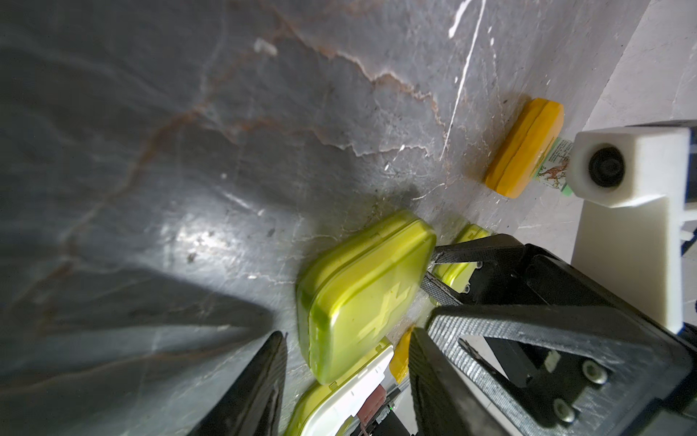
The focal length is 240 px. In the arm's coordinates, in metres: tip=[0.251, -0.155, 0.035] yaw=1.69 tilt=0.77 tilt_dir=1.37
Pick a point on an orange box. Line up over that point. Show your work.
Orange box: at (524, 147)
Spot straight below the gripper: (344, 341)
Offset right in the image: about 0.176 m
Offset up in the image: about 0.018 m
Image right, in the arm's axes = (cos(yaw), sin(yaw)) = (cos(1.69), sin(1.69)) = (-0.119, 0.993)
Image up, in the arm's axes = (-sin(yaw), cos(yaw)) = (-0.993, -0.119)
Move = offset right * image right + offset up * image up = 0.176 * (-0.119, 0.993) + 0.018 * (-0.993, -0.119) = (-0.039, 0.173) m
New position = tip + move = (0.251, -0.155) + (-0.039, 0.173) = (0.212, 0.018) m
Distance to move = sqrt((-0.039)^2 + 0.173^2) = 0.177 m
Lined up before the move (within 0.02 m)? 0.177 >= 0.02, so no
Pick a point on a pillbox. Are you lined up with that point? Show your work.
Pillbox: at (362, 298)
Spot straight below the gripper: (344, 341)
Offset right in the image: about 0.010 m
Offset up in the image: about 0.018 m
Image right, in the arm's axes = (cos(yaw), sin(yaw)) = (cos(1.69), sin(1.69)) = (-0.119, 0.993)
Image up, in the arm's axes = (-sin(yaw), cos(yaw)) = (-0.993, -0.119)
Move = offset right * image right + offset up * image up = 0.010 * (-0.119, 0.993) + 0.018 * (-0.993, -0.119) = (-0.019, 0.008) m
New position = tip + move = (0.251, -0.155) + (-0.019, 0.008) = (0.232, -0.147) m
Distance to move = sqrt((-0.019)^2 + 0.008^2) = 0.021 m
Lined up (within 0.02 m)? 0.021 >= 0.02, so no
